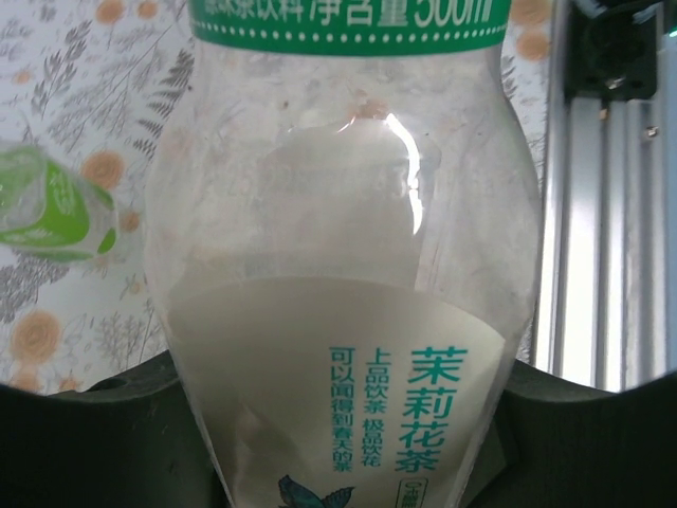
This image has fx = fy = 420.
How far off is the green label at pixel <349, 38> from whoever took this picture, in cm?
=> Approximately 5 centimeters.
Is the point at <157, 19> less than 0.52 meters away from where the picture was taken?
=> Yep.
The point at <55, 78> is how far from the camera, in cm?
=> Approximately 39 centimeters.
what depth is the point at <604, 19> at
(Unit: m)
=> Approximately 0.35 meters.
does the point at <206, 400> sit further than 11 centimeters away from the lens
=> Nope.
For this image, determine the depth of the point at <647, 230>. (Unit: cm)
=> Approximately 31 centimeters.
